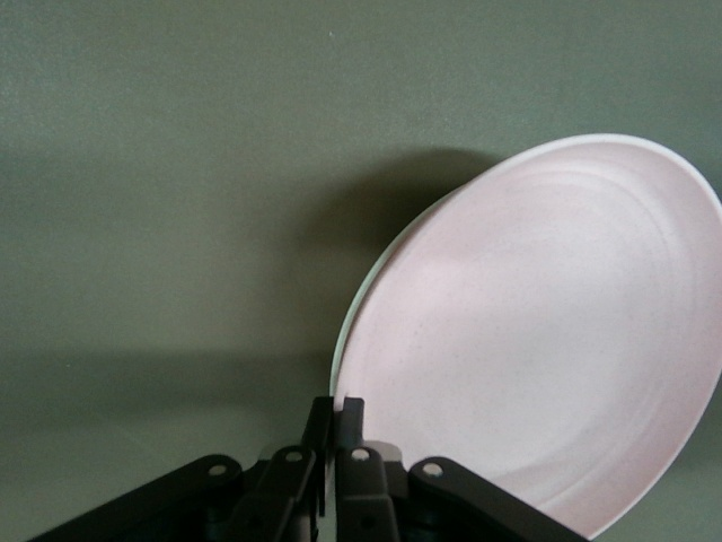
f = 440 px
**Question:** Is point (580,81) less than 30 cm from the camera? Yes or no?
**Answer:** yes

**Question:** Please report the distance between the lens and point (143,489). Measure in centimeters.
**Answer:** approx. 10.2 cm

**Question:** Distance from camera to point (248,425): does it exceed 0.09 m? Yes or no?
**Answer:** yes

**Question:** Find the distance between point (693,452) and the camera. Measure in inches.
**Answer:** approx. 11.5 in

